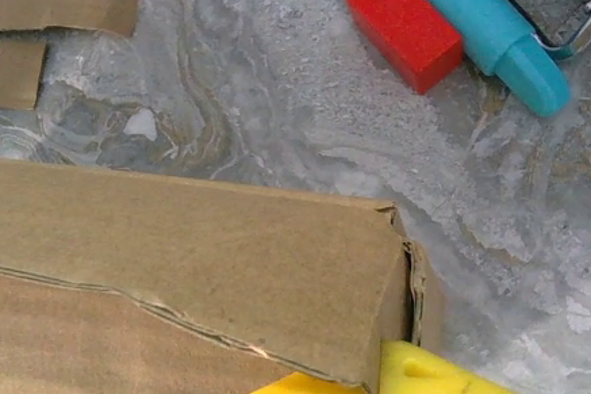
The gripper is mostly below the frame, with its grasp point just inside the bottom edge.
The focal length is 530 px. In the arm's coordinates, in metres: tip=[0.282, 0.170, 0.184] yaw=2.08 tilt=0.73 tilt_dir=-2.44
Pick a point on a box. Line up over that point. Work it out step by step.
Box: at (153, 257)
Spot straight below the gripper: (433, 341)
Error right in the picture ≈ -0.036 m
Error up in the picture ≈ 0.020 m
Picture right, in the arm's axes = (cos(yaw), sin(yaw)) = (cos(2.08), sin(2.08)) = (-0.487, 0.873)
Picture up, in the arm's axes = (-sin(yaw), cos(yaw)) = (-0.873, -0.487)
Move = error right * picture right + error up * picture up = -0.036 * (-0.487, 0.873) + 0.020 * (-0.873, -0.487) = (0.000, -0.041) m
Target = tip + move = (0.282, 0.170) + (0.000, -0.041) = (0.282, 0.129) m
Length of the move = sqrt(0.000^2 + (-0.041)^2) = 0.041 m
Lined up before the move (within 0.02 m)? 0.041 >= 0.02, so no
